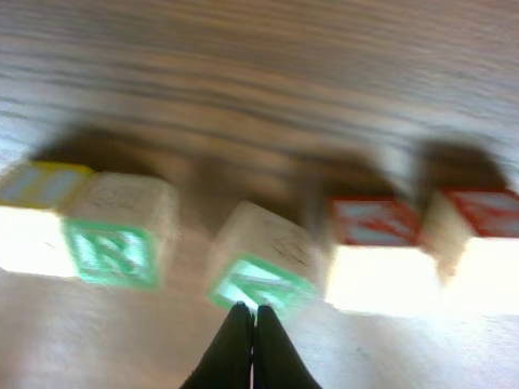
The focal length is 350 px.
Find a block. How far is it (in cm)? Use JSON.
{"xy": [20, 201], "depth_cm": 11.7}
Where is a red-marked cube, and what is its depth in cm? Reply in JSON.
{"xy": [382, 282], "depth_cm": 12.4}
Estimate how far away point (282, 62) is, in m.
0.11
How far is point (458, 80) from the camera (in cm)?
11.3
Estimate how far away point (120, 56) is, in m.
0.11
